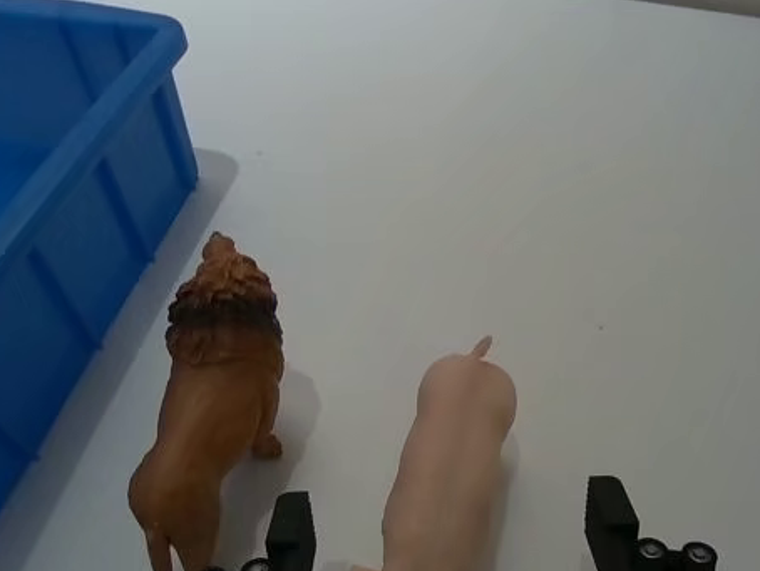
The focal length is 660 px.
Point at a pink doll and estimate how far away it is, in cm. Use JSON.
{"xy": [454, 437], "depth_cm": 18.0}
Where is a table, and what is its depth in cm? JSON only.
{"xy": [734, 186], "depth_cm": 32.5}
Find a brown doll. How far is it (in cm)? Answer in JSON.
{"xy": [215, 419], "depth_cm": 17.9}
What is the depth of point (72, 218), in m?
0.220
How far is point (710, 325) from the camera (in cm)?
27.1
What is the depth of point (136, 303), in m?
0.266
